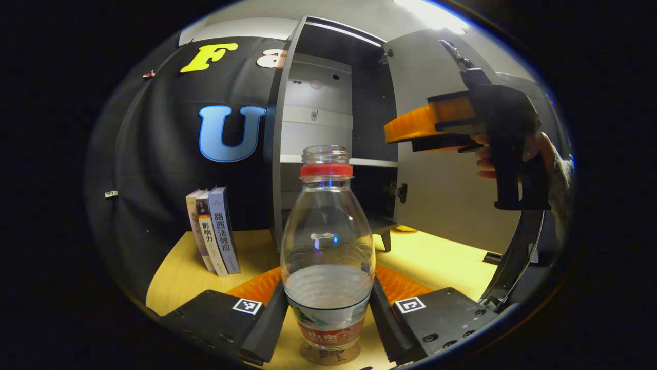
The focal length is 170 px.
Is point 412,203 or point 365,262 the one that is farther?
point 412,203

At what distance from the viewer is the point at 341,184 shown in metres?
0.098

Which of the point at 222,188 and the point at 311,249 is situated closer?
the point at 311,249

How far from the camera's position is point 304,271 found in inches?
3.35

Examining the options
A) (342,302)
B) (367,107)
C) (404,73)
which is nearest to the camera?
(342,302)

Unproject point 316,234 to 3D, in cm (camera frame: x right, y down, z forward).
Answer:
(-0.5, 3.0, 8.8)

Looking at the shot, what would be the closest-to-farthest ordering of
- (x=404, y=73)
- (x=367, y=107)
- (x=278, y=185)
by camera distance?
(x=278, y=185)
(x=404, y=73)
(x=367, y=107)

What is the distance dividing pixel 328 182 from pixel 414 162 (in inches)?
15.69

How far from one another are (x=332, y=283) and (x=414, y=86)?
21.53 inches

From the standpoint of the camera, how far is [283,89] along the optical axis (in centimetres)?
26.2

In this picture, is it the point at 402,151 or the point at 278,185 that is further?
the point at 402,151

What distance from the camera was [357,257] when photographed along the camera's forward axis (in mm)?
88

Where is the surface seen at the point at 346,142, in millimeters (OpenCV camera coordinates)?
(87, -218, 676)

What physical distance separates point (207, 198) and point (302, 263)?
1.036 feet

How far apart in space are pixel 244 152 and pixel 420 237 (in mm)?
874

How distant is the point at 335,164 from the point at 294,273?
0.263 ft

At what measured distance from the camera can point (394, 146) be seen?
47.9cm

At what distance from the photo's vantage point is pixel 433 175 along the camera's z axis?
35.2 cm

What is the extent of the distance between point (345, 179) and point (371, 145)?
0.534 meters

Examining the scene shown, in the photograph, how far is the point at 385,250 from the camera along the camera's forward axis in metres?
0.530

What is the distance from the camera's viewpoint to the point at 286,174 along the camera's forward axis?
1.874ft

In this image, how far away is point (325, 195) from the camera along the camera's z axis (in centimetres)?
9.5

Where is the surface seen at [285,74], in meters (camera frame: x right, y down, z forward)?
(-0.085, -0.263, 0.253)
